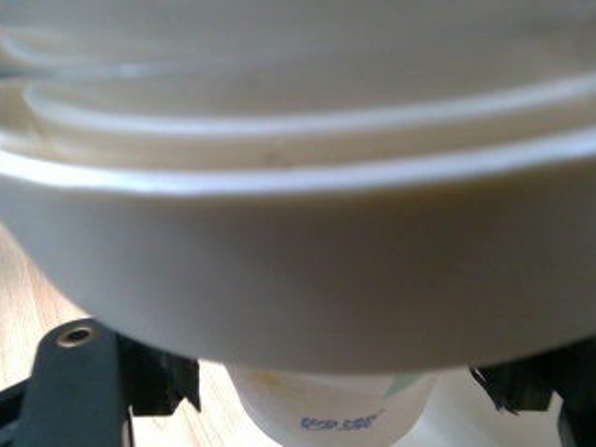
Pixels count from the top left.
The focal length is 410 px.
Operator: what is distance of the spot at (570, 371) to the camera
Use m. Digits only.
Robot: 0.070
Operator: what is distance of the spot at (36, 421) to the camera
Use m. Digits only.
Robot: 0.053
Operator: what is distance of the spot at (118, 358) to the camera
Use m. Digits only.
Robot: 0.066
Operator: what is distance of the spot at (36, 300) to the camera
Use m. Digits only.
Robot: 0.281
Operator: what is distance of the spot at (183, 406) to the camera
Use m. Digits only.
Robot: 0.208
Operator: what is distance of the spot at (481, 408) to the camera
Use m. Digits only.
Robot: 0.193
